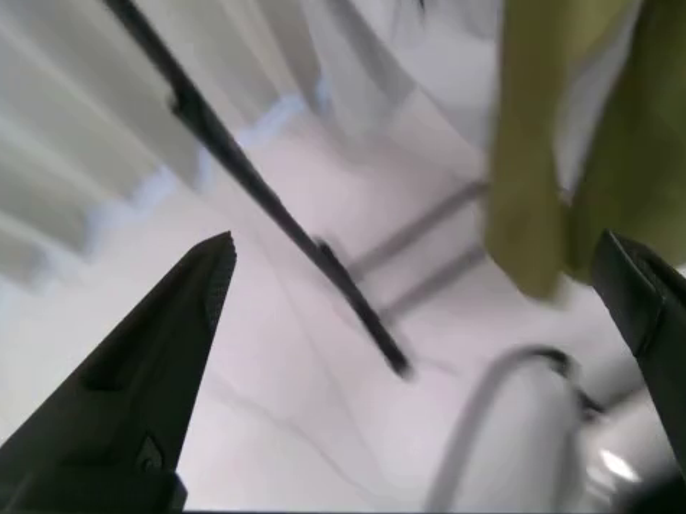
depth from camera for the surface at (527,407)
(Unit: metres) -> 0.962 metres or so.
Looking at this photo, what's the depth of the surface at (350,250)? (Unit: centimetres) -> 121.6 centimetres, roughly.
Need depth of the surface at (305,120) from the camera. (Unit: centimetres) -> Roughly 142.7 centimetres.
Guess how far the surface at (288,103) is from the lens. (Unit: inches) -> Somewhere near 56.3 inches.
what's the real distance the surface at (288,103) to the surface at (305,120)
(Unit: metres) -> roughly 0.075 metres
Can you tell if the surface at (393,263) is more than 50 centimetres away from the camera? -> Yes
